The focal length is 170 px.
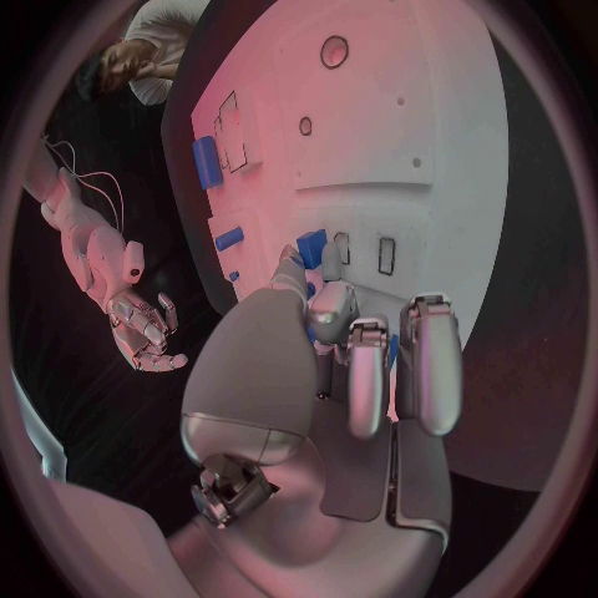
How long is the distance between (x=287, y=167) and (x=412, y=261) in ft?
0.41

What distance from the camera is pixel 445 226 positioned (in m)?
0.08

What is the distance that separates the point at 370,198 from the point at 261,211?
0.415 feet

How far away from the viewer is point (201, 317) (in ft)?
3.13

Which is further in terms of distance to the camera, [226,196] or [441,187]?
[226,196]

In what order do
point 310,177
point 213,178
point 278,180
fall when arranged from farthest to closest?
point 213,178
point 278,180
point 310,177

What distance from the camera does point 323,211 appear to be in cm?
13.4

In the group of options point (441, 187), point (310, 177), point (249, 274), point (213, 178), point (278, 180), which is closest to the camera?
point (441, 187)

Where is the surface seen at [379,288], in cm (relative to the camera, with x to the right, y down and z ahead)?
(6.3, -0.8, 13.1)

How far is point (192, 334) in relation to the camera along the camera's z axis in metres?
0.93

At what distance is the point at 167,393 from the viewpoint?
2.353 ft

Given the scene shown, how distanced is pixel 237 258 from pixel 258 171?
4.69 inches

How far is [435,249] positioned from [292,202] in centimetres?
12.8

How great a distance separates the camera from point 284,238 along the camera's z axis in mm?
182

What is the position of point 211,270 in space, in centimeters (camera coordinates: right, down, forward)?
(-22.1, -5.7, 37.6)

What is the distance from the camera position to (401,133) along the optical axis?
2.86 inches

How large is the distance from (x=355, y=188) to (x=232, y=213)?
0.552ft

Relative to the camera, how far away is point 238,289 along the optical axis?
0.30 metres

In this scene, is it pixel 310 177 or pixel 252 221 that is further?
pixel 252 221

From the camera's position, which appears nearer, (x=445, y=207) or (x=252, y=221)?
(x=445, y=207)

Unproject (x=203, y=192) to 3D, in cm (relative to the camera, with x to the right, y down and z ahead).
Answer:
(-17.9, -15.6, 25.4)

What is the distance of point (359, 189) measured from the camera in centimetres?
11.2

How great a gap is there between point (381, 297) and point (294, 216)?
10.1 cm
